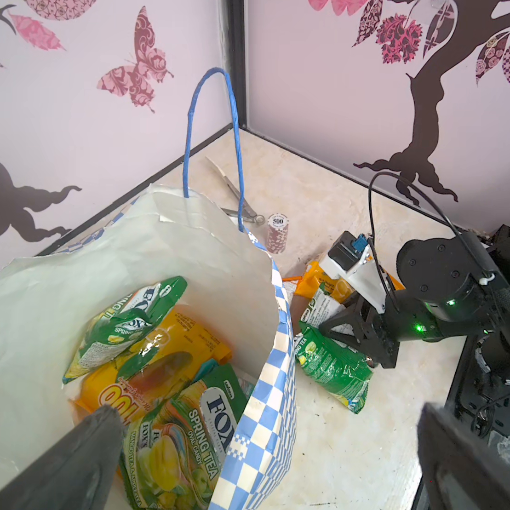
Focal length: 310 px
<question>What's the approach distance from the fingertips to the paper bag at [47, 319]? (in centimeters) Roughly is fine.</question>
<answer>About 20 centimeters.</answer>
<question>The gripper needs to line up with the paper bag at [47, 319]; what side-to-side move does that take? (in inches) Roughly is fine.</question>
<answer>Left 9 inches.</answer>
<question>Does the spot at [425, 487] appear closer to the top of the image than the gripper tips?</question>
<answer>No.</answer>
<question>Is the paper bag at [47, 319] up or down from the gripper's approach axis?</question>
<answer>Down.</answer>
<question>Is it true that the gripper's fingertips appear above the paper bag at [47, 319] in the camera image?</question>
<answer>No.</answer>
